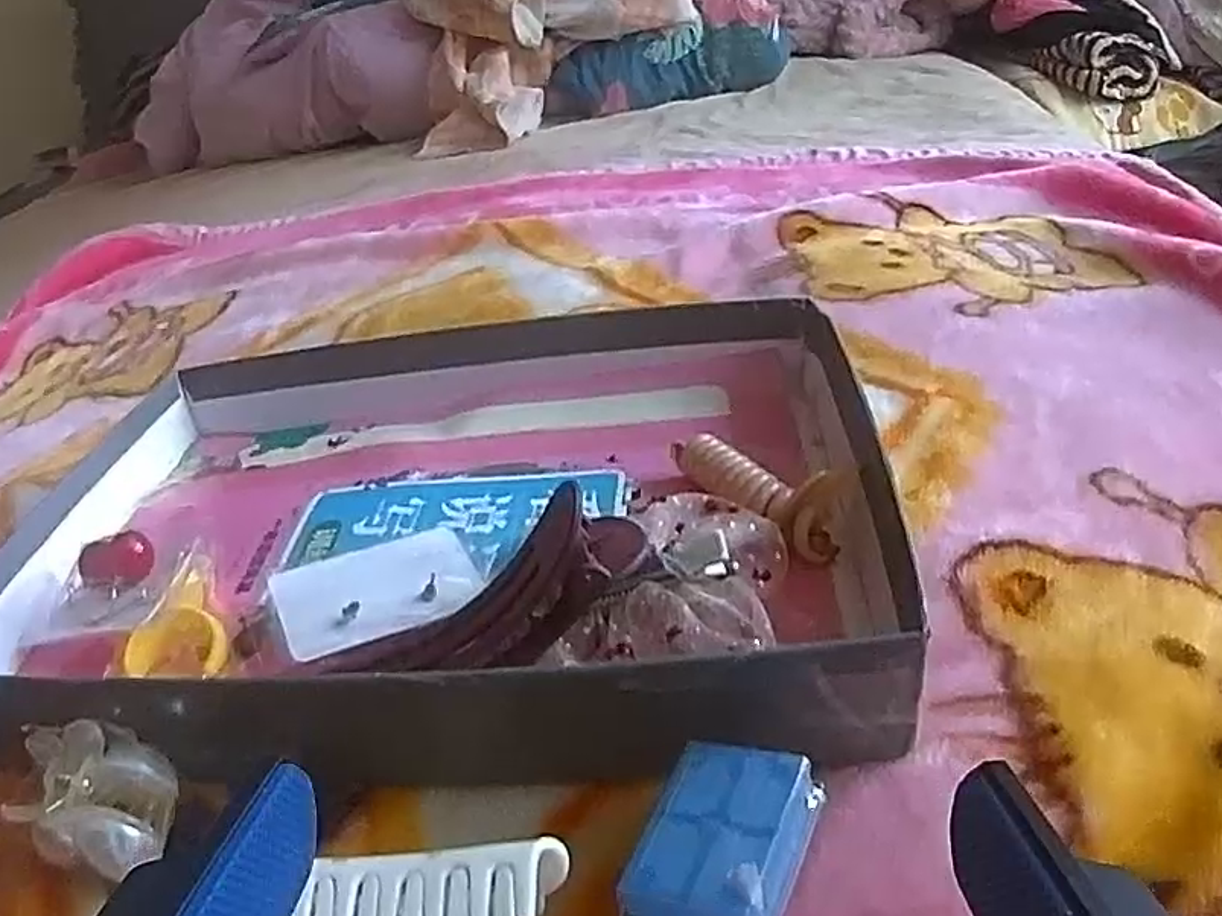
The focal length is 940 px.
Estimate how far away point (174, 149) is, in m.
1.469
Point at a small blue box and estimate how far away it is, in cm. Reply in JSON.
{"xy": [719, 846], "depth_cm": 18.2}
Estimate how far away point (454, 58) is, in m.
1.134
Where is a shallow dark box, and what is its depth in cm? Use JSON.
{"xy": [856, 717], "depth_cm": 21.1}
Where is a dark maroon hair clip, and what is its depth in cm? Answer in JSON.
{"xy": [475, 618], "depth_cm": 25.5}
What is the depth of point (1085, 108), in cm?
129.2
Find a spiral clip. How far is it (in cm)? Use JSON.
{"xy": [757, 481], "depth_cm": 30.3}
